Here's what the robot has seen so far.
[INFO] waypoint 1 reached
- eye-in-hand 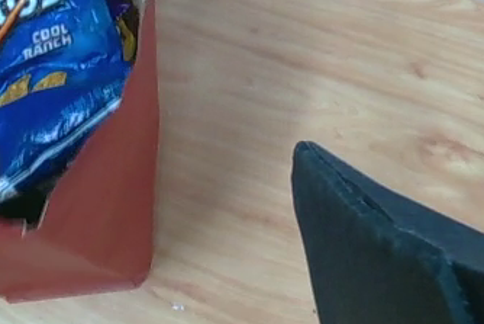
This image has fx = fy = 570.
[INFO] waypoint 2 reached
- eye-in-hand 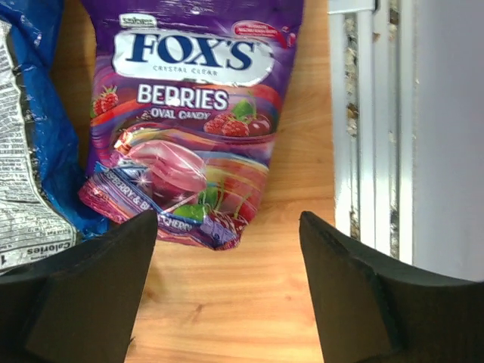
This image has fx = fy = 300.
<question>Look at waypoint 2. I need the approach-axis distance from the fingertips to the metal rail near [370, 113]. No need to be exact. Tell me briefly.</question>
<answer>0.08 m ahead.</answer>
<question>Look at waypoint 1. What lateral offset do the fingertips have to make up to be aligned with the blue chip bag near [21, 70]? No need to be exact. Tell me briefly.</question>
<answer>My estimate is 0.10 m to the left.</answer>
